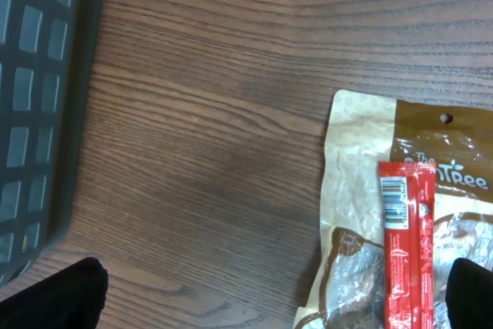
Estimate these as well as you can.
Query: Where should a robot be, left or right of the red stick pack @ [407, 177], to pull it away from the side edge of the picture it's nearest?
Result: left
Query: Where, left or right, would the red stick pack @ [407, 177] be in a top-bottom flipped copy of the picture?
Result: right
